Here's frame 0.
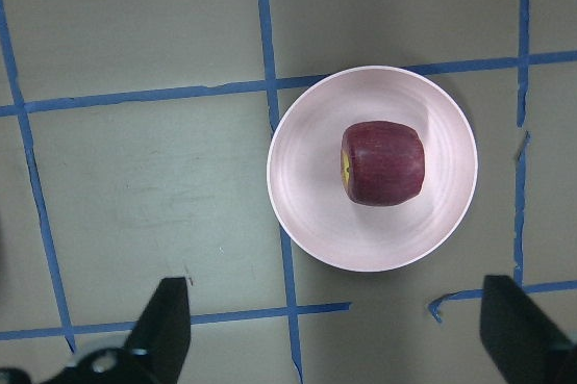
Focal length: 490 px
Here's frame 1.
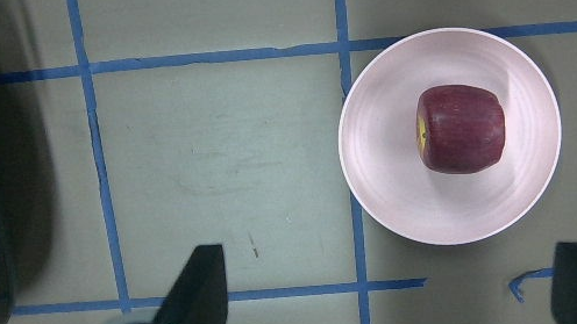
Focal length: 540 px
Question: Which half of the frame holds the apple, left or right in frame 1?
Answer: right

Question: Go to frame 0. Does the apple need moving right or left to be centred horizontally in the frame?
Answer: left

